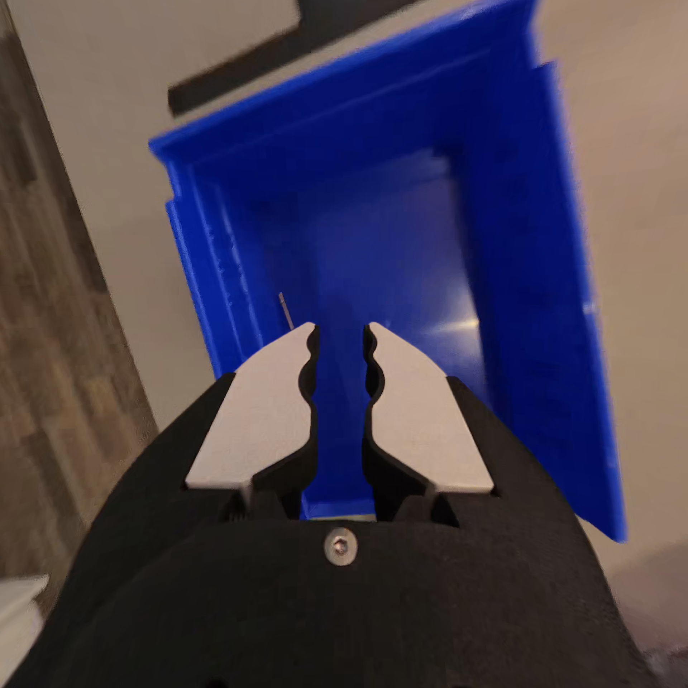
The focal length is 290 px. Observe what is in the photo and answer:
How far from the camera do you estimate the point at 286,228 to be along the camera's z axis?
0.264 metres

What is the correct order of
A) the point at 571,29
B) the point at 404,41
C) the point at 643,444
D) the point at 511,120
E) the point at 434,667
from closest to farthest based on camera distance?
the point at 434,667
the point at 404,41
the point at 511,120
the point at 571,29
the point at 643,444

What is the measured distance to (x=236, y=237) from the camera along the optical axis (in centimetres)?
22.8

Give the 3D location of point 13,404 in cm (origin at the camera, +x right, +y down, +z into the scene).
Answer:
(-156.3, 28.6, 136.5)

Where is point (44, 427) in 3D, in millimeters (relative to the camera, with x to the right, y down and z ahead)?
(-1399, 389, 1349)

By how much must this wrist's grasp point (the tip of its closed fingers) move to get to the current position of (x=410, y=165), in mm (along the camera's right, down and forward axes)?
(56, -139, 94)

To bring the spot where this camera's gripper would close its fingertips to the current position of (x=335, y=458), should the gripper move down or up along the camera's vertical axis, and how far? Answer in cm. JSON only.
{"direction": "down", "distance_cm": 12.3}

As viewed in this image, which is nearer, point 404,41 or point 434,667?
point 434,667

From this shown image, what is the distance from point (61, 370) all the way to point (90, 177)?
1.431 metres

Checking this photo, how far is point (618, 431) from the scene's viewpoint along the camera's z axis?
0.788ft

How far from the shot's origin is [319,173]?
0.236 meters

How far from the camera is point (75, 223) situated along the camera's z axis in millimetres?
1148

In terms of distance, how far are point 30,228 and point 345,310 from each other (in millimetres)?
1655

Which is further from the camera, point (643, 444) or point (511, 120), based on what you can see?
point (643, 444)

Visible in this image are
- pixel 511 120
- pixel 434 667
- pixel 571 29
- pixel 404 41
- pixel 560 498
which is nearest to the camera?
pixel 434 667

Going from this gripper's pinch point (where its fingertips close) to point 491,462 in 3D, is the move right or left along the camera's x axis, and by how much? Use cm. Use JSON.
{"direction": "right", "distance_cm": 3.6}

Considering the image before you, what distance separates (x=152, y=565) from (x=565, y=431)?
0.216 m

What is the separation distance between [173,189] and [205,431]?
0.574 ft

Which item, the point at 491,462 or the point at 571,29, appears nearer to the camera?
the point at 491,462

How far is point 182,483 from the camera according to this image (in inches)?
2.46

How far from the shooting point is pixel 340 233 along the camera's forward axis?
25.7 centimetres

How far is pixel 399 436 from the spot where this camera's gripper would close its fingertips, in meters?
0.079

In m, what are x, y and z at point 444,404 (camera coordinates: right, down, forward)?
(0.029, 0.018, 0.084)

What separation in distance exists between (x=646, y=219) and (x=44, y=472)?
2.170 metres

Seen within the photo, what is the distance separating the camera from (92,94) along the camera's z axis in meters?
0.278

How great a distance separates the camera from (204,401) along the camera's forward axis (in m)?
0.083

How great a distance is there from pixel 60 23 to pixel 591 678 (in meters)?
0.516
